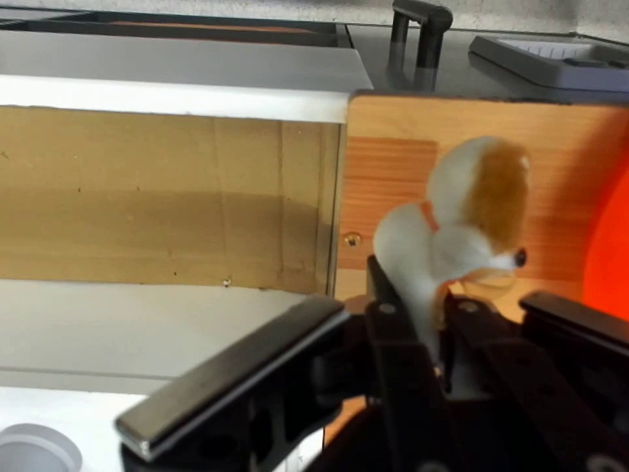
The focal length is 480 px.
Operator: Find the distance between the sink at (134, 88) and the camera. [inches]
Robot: 7.2
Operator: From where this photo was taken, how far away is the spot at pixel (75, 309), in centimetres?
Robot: 30.5
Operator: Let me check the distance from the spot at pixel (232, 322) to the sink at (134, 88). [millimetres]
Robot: 163
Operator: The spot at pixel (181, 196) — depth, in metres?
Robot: 0.304
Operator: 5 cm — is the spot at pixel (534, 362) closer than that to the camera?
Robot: No.
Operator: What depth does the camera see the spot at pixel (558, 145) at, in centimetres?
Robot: 18.6
